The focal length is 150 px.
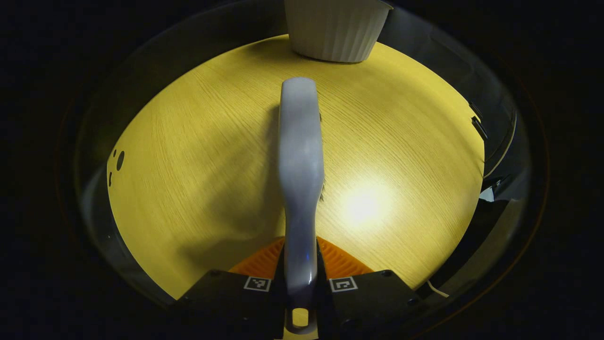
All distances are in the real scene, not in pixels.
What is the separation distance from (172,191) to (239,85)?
213 millimetres

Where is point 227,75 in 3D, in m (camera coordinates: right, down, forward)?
(-0.141, -0.213, 0.206)

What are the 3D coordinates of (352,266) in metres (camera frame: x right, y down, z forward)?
(0.037, 0.076, 0.085)

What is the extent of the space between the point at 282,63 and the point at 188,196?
299mm

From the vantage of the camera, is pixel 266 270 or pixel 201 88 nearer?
pixel 266 270

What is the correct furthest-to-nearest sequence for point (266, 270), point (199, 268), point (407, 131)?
point (407, 131)
point (199, 268)
point (266, 270)

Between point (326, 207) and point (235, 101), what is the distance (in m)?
0.207

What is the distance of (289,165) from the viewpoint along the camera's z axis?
106 millimetres

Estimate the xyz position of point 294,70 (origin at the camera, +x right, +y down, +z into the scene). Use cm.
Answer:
(-1.2, -20.7, 21.0)

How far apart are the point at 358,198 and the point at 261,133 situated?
142 millimetres

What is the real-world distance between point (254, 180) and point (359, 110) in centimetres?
17.5

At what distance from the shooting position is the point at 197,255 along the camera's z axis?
13.1 centimetres

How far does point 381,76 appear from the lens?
8.50 inches

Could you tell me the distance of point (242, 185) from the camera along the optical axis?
6.17 inches

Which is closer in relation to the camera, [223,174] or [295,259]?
[295,259]

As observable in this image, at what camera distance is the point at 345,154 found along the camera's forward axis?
6.62 inches

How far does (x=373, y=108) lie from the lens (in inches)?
7.42

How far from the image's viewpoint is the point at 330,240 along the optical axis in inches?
5.63

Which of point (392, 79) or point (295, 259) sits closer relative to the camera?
point (295, 259)

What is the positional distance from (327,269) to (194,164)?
19.8cm

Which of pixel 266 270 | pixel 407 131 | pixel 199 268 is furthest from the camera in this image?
pixel 407 131

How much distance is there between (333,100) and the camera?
190 mm

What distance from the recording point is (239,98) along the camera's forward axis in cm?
18.9
